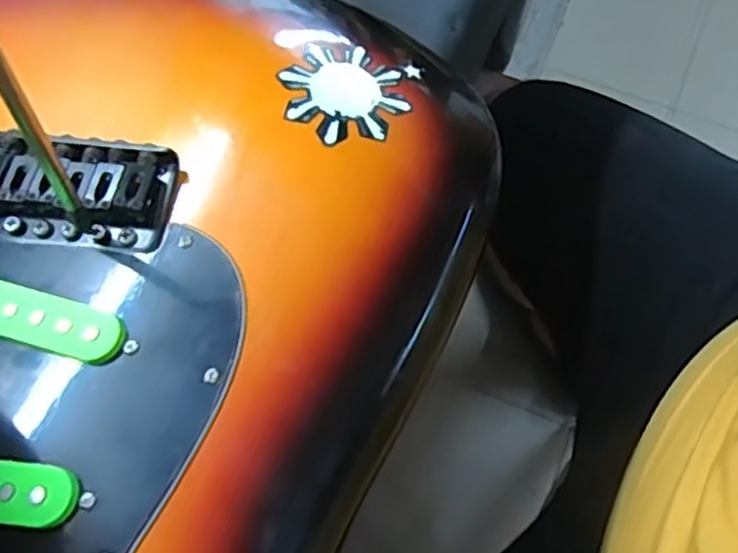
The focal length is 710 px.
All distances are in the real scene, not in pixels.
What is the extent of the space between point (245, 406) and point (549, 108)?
418mm

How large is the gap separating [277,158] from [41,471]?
134 millimetres

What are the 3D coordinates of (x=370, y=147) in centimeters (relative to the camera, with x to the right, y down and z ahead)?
(0.1, -5.2, 28.4)

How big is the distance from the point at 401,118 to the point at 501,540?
0.81m

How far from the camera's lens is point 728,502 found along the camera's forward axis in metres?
0.29

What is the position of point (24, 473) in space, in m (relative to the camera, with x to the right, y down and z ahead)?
(-0.107, 0.061, 0.240)

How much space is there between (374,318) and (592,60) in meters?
1.16

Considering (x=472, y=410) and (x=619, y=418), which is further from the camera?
(x=472, y=410)

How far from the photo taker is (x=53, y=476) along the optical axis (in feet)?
0.78

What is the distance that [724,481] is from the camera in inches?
11.74

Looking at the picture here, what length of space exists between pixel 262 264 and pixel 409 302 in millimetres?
55

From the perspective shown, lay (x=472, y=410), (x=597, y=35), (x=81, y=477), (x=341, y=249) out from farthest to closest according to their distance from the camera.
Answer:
(x=597, y=35), (x=472, y=410), (x=341, y=249), (x=81, y=477)

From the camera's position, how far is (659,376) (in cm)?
46.3

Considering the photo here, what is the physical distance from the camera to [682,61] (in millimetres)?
1193

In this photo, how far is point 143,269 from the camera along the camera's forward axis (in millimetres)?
267

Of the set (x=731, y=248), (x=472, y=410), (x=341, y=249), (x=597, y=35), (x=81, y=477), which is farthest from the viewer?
(x=597, y=35)

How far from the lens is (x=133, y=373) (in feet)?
0.83

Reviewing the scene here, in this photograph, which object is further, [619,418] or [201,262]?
[619,418]

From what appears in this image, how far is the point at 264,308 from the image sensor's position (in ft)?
0.85

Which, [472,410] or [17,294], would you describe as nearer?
[17,294]

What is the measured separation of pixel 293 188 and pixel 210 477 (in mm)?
107

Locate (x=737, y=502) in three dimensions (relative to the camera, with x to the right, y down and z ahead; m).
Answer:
(0.152, 0.093, 0.289)

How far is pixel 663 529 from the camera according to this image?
323 mm
